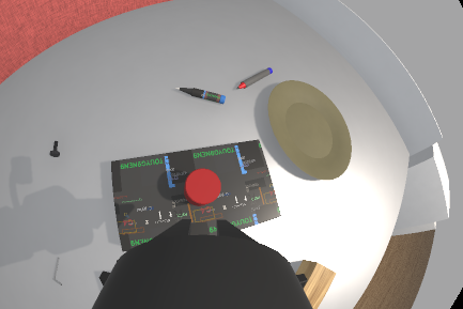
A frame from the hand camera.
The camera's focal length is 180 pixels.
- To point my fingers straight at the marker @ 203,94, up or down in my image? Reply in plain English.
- Shift up, then it points at the marker @ 203,94.
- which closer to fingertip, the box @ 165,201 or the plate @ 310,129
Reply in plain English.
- Pretty sure it's the box.
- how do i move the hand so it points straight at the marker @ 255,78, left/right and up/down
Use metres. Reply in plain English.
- Approximately 0.107 metres to the right and 0.157 metres up.
